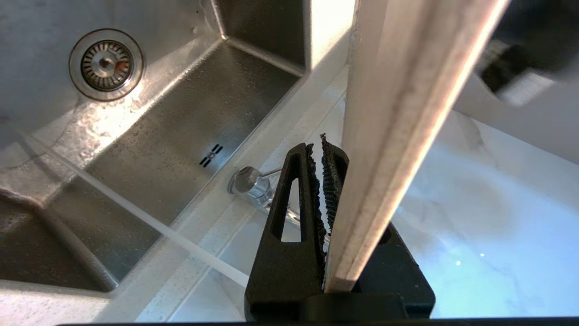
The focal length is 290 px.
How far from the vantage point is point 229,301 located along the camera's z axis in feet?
1.634

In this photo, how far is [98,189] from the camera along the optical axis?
491 millimetres

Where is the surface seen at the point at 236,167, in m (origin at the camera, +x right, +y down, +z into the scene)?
(-0.091, 0.008, 0.512)

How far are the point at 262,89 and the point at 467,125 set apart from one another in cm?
46.2

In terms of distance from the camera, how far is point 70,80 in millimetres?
432

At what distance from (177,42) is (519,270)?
744 millimetres

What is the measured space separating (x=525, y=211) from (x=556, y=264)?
3.87 inches

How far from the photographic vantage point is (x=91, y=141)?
50.0cm

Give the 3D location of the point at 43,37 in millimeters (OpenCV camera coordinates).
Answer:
(-322, -164, 380)

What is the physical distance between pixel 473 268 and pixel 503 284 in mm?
50

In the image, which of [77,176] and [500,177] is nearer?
[77,176]

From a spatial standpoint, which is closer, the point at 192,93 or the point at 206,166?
the point at 206,166

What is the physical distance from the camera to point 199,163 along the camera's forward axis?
20.15 inches

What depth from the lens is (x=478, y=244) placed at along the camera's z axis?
1.709ft

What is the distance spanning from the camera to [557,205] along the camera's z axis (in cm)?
54.8

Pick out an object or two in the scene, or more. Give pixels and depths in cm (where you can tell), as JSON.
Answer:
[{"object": "board", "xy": [398, 113]}, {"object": "sink", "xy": [190, 117], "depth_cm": 55.3}]

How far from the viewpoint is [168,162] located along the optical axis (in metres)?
0.513
